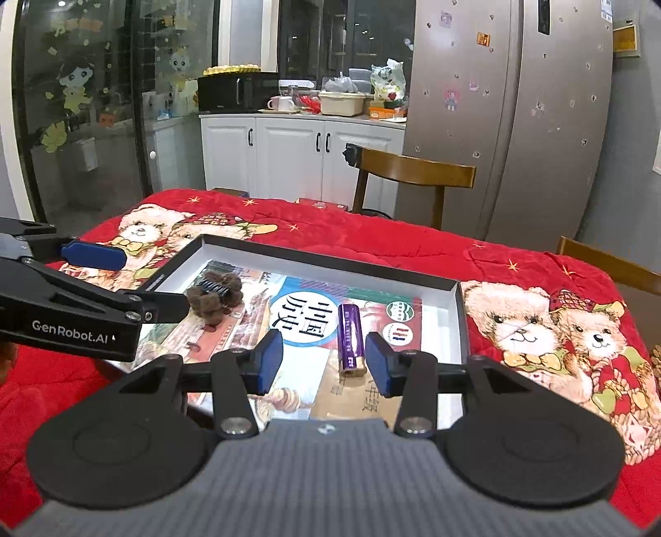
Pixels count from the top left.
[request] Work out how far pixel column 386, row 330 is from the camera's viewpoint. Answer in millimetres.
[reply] Pixel column 386, row 330 sits about 296 mm away.
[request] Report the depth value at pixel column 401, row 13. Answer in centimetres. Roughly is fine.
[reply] 147 cm.
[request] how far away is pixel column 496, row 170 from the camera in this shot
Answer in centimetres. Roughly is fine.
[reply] About 112 cm.
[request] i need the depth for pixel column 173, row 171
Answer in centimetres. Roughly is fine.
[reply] Roughly 188 cm from the viewpoint.
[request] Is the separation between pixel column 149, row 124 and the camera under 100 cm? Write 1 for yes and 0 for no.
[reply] 0
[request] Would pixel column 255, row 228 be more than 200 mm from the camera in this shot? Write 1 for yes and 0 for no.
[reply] 1
